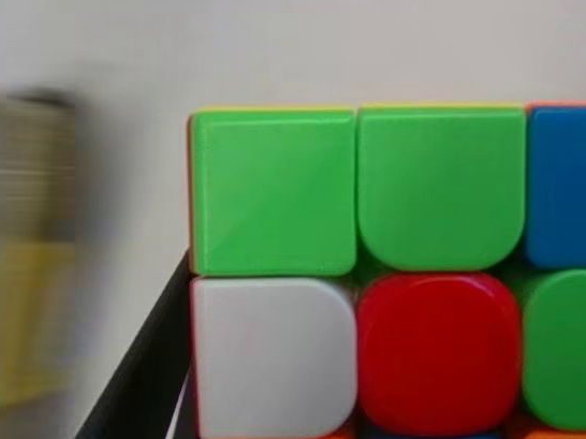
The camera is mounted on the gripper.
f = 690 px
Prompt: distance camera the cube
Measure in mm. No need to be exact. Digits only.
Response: 81

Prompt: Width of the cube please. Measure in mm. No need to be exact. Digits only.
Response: 19

